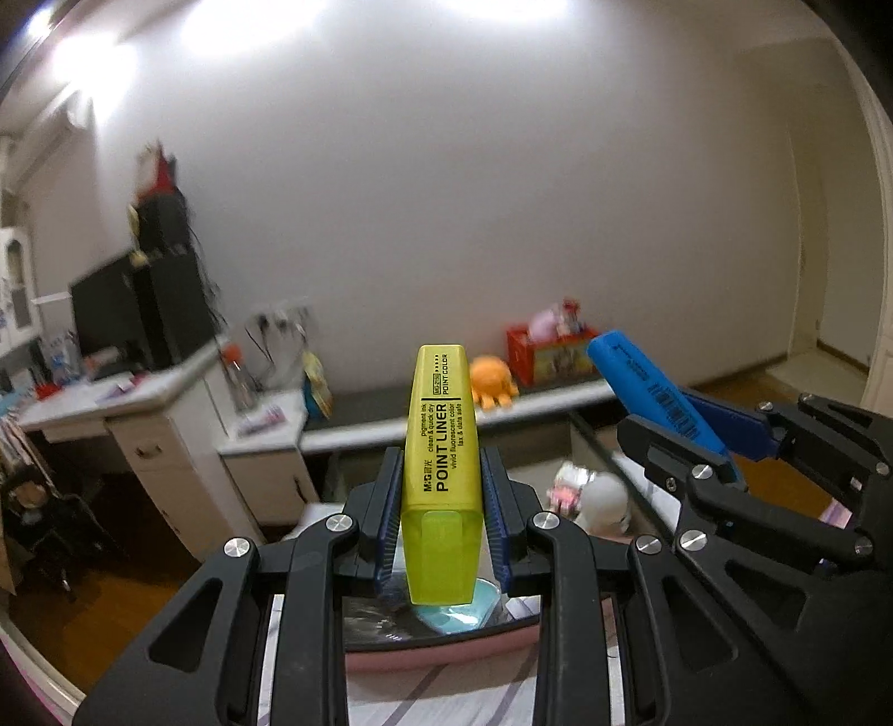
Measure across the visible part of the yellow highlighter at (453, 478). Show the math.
Actual span ≈ 2.4 cm
Edges: (403, 481), (481, 477)
Span in the image = √((481 - 403)² + (481 - 477)²) = 78 px
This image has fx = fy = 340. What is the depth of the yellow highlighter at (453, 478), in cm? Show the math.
Distance = focal length × actual span / span in the image = 340 × 2.4 / 78 = 10.5 cm
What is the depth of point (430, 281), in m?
1.25
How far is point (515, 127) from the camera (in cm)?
106.8
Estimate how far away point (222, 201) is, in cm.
100.1
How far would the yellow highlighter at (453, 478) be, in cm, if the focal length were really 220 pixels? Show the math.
Distance = focal length × actual span / span in the image = 220 × 2.4 / 78 = 6.8 cm
